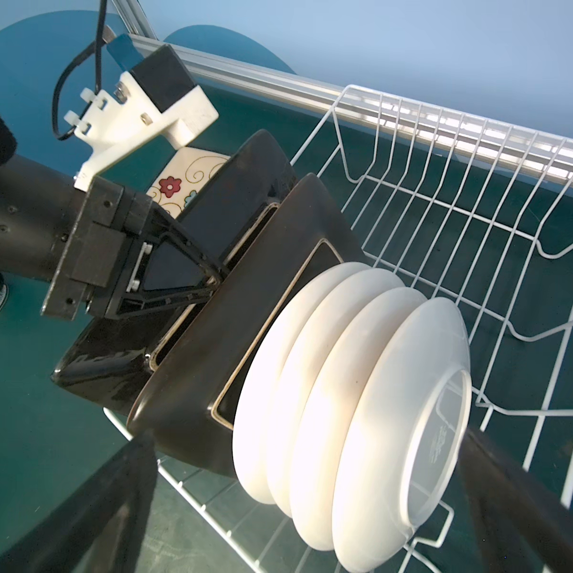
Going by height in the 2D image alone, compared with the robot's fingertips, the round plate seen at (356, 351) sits higher.
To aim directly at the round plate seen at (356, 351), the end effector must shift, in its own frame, down.
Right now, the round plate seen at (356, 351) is 11.6 cm from the gripper tips.
